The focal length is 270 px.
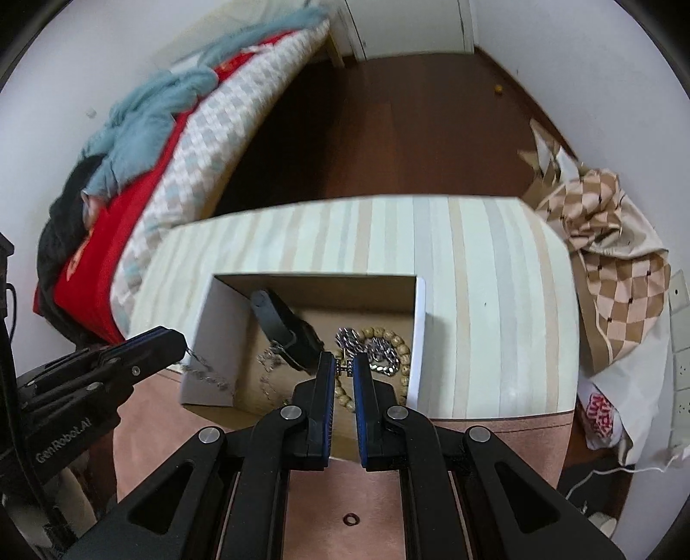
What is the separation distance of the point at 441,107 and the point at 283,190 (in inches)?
33.29

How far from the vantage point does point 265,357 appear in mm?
244

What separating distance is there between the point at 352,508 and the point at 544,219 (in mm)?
591

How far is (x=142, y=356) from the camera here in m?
0.106

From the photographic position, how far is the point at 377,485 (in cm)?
17.3

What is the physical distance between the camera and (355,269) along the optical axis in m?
0.254

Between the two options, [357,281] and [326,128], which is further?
[326,128]

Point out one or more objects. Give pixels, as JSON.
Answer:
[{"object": "thin silver chain", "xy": [205, 371]}, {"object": "small metal stud", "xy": [345, 368]}]

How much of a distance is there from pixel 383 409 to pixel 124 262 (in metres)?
0.498

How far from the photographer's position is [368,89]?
3.894 ft

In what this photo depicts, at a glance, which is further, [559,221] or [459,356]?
[559,221]

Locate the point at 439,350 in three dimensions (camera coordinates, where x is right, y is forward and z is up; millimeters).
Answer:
(78, 203, -47)

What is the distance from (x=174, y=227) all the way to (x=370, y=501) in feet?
1.694

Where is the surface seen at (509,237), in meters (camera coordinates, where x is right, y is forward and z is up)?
(0.158, 0.213, 0.053)

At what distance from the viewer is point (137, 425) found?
10.21 inches

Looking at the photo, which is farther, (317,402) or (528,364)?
(528,364)

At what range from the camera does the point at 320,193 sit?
0.927m

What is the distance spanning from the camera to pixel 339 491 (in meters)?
0.178
